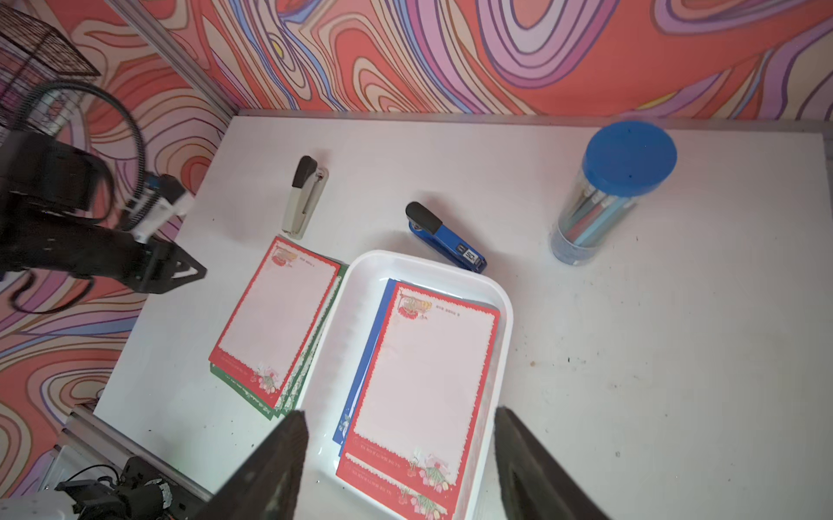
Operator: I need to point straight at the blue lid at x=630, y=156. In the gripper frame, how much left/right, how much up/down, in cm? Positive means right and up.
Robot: (+20.3, +4.9)
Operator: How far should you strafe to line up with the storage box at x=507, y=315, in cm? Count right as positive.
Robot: +13.3
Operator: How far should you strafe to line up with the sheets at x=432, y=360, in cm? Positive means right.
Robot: +4.3
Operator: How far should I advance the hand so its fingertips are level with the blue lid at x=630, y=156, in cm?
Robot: 21.1
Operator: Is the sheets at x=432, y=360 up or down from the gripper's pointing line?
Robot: down
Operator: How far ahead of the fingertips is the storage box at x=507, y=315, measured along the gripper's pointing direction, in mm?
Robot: 244
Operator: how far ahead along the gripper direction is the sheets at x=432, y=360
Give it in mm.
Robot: 272
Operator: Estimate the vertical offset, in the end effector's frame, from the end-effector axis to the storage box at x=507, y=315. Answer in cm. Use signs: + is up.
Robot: -14.0
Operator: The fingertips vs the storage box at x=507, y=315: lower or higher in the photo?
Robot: lower
